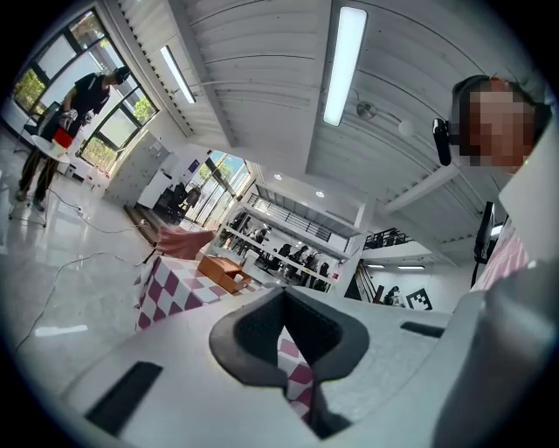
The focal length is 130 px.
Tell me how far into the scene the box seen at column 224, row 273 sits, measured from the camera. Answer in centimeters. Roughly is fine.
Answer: about 58 cm
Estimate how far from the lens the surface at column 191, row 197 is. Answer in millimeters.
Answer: about 4636 mm
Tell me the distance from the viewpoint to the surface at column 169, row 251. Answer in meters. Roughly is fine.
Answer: about 1.46 m
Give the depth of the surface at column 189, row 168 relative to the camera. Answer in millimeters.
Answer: about 4025 mm
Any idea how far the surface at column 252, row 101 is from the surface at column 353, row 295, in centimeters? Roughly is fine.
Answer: about 653 cm
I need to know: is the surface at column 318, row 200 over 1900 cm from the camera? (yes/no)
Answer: no
